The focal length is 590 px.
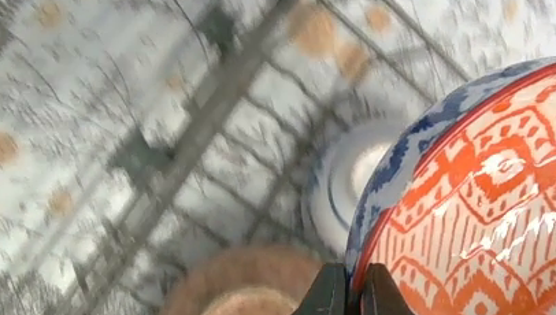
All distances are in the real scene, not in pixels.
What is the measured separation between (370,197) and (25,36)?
28.8 centimetres

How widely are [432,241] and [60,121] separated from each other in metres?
0.259

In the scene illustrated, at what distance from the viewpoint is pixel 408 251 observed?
0.171 metres

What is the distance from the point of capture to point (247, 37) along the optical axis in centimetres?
40.2

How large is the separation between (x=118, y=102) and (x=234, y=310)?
0.149 m

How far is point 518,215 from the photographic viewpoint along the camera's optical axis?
0.589 ft

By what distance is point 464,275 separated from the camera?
0.594 ft

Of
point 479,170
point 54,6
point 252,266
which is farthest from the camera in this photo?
point 54,6

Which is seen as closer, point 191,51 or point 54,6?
point 54,6

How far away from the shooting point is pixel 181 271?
392 mm

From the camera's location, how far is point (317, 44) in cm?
42.1

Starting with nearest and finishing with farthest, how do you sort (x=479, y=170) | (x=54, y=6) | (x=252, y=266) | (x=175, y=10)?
(x=479, y=170)
(x=252, y=266)
(x=54, y=6)
(x=175, y=10)

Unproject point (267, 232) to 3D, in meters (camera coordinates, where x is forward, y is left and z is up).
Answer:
(0.411, 0.006, -0.052)

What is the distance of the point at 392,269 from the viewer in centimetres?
16.8

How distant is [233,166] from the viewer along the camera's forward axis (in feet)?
1.318

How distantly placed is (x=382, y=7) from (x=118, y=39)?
7.44 inches

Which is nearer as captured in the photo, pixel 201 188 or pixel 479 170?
pixel 479 170

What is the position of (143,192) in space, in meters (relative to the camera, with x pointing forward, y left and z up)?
(0.382, 0.082, -0.022)

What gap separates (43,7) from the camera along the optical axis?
360mm

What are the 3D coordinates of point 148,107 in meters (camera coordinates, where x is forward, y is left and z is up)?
(0.381, 0.078, 0.030)

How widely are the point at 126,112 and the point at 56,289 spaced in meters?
0.113

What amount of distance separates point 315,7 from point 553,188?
276 mm

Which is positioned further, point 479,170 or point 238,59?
point 238,59
